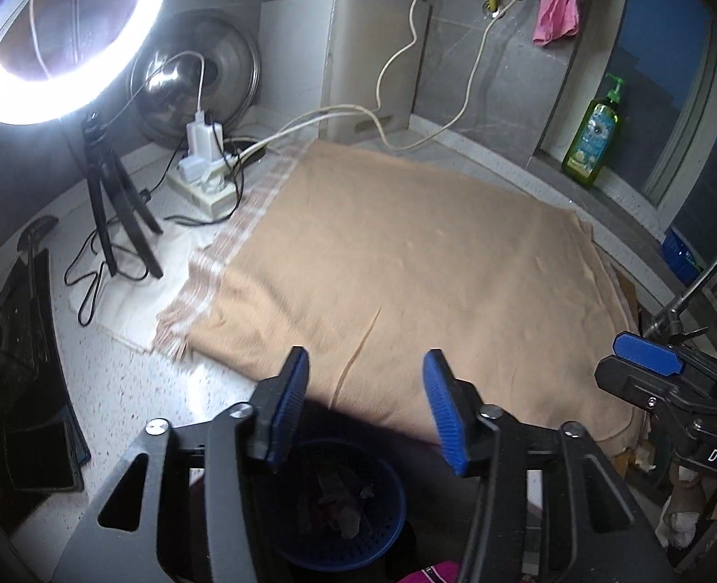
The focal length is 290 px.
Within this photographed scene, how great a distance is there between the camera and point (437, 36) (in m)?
0.468

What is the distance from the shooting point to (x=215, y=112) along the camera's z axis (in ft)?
1.564

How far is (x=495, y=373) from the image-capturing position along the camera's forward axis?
10.09 inches

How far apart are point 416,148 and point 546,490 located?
67.6 centimetres

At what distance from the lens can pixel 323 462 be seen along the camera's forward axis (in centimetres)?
55.7

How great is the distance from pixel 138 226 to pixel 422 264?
0.344 meters

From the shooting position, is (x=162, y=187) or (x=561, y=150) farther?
(x=561, y=150)

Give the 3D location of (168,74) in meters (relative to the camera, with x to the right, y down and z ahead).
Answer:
(-0.353, -0.394, 0.334)

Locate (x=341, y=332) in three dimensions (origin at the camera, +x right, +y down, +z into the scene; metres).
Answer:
(-0.016, 0.040, 0.277)

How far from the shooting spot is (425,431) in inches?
8.69

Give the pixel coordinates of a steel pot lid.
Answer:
(197, 72)

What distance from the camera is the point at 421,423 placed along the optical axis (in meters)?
0.222

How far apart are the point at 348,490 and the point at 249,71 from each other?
0.940 metres

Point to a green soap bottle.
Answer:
[595,134]

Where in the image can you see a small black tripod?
[116,205]

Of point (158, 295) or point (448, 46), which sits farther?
point (448, 46)

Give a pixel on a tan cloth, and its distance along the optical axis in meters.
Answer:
(410,276), 0.337 meters

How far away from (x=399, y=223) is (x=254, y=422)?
0.360 m

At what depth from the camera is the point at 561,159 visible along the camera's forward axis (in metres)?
0.549

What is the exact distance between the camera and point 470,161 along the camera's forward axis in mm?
611

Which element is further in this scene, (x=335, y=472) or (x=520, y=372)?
(x=335, y=472)

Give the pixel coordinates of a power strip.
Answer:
(206, 177)

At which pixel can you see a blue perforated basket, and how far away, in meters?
(344, 508), 0.499 meters
